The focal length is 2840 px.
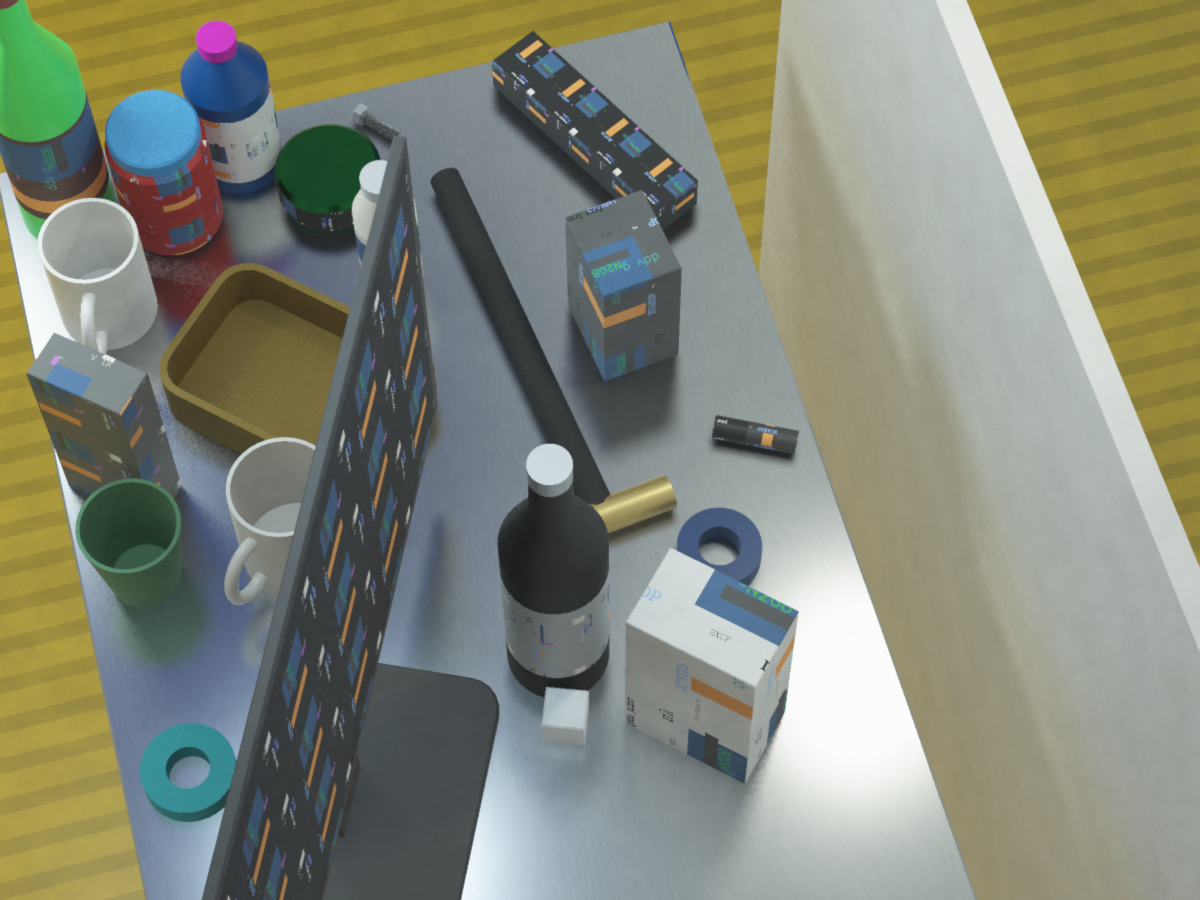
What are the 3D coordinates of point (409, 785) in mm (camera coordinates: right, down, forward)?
(-137, 241, 2037)

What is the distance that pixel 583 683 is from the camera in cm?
206.5

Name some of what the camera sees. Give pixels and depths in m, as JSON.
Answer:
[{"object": "bottle", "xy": [233, 107], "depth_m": 2.182}]

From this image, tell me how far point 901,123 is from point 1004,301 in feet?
0.718

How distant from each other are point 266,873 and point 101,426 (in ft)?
1.520

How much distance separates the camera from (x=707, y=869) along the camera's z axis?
6.616ft

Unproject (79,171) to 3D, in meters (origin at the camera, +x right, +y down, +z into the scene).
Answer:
(-0.401, -0.214, 2.183)

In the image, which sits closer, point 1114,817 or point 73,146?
point 1114,817

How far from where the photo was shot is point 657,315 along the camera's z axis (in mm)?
2144

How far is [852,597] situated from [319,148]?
56.1 centimetres

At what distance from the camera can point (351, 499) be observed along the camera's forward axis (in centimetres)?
177.5

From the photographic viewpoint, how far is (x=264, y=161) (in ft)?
7.415

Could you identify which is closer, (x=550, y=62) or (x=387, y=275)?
(x=387, y=275)

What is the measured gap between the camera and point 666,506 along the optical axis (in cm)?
213.2

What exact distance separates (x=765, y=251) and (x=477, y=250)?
0.567 meters

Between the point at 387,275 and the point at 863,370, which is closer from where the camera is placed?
the point at 387,275

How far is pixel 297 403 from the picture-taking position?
2190mm

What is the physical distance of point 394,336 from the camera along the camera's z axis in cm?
184.4
